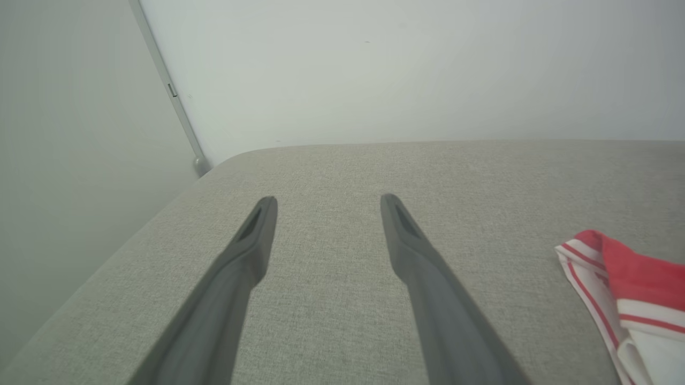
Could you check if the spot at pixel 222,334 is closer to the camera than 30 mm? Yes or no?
No
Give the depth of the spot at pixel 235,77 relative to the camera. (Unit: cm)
68.6 cm
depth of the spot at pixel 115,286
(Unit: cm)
26.8 cm
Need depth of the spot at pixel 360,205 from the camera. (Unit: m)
0.318 m
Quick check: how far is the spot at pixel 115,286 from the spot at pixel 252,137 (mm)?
569 mm
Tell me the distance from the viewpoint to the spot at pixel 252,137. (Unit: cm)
77.9 cm
